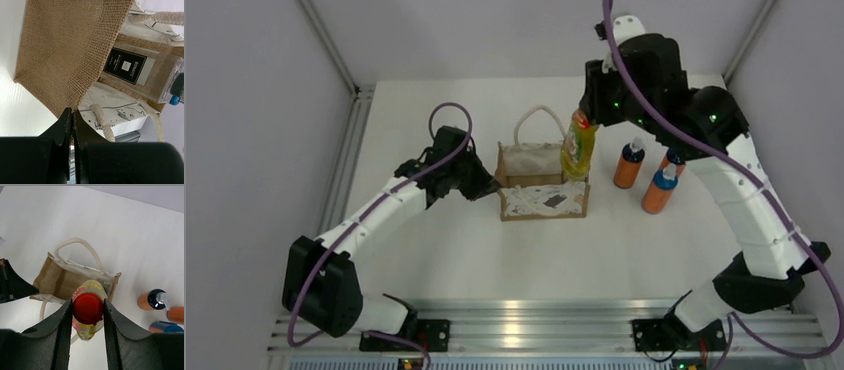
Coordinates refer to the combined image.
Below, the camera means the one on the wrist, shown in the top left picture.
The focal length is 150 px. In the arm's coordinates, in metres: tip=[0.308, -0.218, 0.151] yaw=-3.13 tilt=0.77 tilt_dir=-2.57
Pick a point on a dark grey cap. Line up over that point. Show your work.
Dark grey cap: at (180, 85)
Spot straight below the gripper: (20, 73)
Error right in the picture: about 0.166 m
Error up in the picture: about -0.006 m
Picture right, in the arm's axes = (cos(yaw), sin(yaw)) = (cos(-3.13), sin(-3.13)) = (-1.000, -0.012)
Picture up, in the arm's axes = (-sin(yaw), cos(yaw)) = (0.012, -1.000)
Move = error right * picture right + error up * picture up = 0.166 * (-1.000, -0.012) + (-0.006) * (0.012, -1.000) = (-0.166, 0.004) m
Goal = tip + move = (0.308, -0.218) + (-0.166, 0.004) = (0.142, -0.214) m
Distance to move = sqrt((-0.166)^2 + 0.004^2) = 0.166 m
Lined up to begin with (within 0.02 m)? 0.166 >= 0.02, so no
